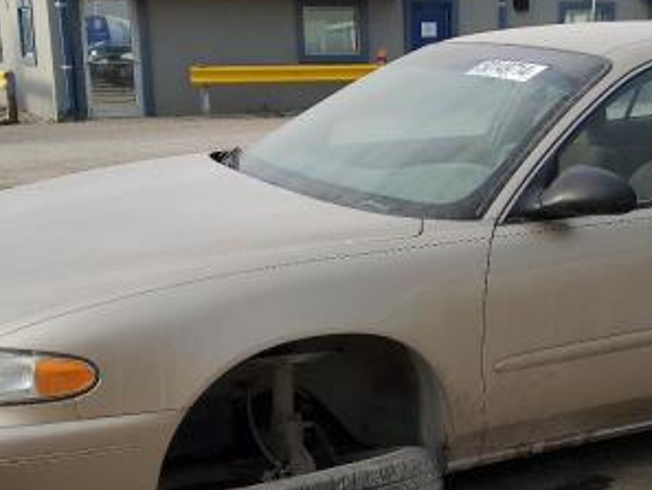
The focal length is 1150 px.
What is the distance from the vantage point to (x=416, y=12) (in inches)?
1011

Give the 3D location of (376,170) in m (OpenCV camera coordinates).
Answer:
(0.17, -0.25, 3.90)

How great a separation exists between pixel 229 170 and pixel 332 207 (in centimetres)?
80

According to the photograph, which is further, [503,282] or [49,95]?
[49,95]

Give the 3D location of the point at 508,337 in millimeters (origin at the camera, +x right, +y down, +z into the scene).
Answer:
(552, 279, 3463)

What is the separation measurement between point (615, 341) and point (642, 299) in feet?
0.53

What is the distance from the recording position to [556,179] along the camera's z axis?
355 cm

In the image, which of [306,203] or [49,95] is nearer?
[306,203]

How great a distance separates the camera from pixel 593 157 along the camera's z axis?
3736mm

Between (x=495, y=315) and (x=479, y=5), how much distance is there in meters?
23.5

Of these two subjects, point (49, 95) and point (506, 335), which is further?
point (49, 95)

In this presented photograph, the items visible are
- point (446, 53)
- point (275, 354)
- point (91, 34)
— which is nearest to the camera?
point (275, 354)

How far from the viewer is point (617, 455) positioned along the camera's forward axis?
13.8 feet

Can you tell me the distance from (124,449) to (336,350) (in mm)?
761

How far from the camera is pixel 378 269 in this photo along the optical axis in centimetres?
329

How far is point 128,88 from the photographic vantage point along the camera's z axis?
23.2m

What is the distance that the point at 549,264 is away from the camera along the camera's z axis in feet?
11.5

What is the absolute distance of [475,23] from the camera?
26.1 metres

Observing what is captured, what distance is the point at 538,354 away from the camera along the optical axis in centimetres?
353

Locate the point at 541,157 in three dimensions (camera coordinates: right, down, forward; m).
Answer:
(0.67, -0.28, 3.59)

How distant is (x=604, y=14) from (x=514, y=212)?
24.5 m

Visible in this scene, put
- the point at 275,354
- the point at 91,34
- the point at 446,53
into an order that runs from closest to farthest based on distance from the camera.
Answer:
the point at 275,354 → the point at 446,53 → the point at 91,34

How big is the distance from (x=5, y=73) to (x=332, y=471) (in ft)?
67.5
